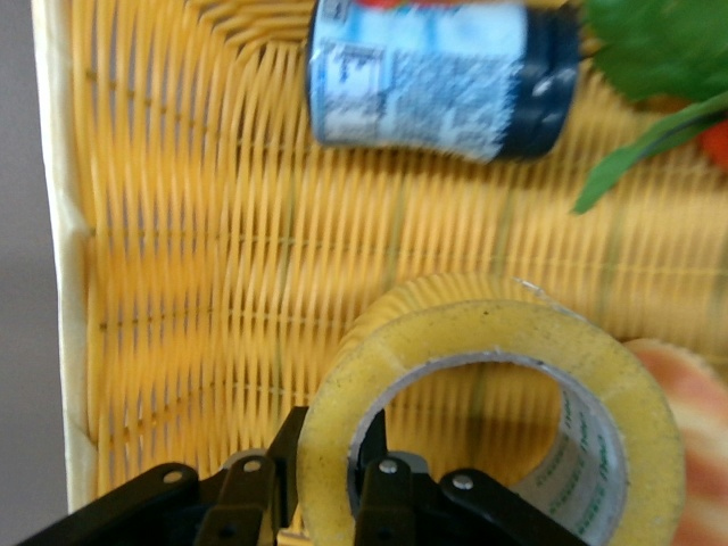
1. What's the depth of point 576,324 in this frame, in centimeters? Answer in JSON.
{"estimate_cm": 10.9}
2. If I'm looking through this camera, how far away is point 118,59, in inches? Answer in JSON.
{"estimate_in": 5.3}
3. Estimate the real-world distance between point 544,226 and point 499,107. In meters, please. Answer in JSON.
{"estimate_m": 0.066}
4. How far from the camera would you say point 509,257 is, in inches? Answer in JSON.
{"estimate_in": 7.1}
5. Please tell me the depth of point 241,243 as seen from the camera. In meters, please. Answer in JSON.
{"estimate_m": 0.190}
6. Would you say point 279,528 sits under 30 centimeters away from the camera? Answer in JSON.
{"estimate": true}
